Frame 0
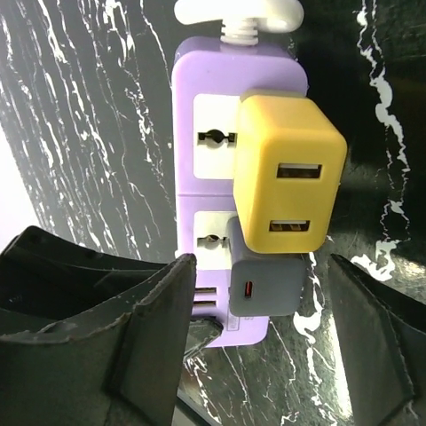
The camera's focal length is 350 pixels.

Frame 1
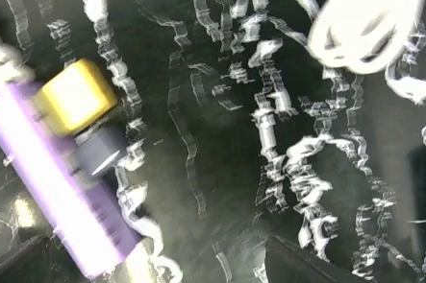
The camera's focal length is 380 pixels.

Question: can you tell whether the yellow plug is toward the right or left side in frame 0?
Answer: right

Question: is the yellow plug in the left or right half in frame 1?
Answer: left

